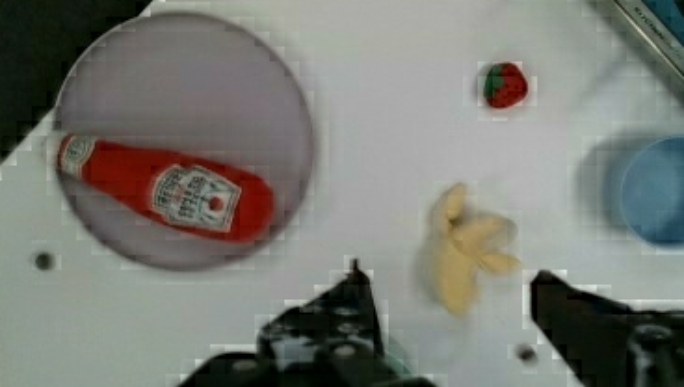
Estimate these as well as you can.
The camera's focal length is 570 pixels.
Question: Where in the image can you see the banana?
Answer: <463, 252>

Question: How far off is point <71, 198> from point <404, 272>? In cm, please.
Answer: 33.3 centimeters

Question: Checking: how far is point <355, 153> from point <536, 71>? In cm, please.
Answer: 20.3 centimeters

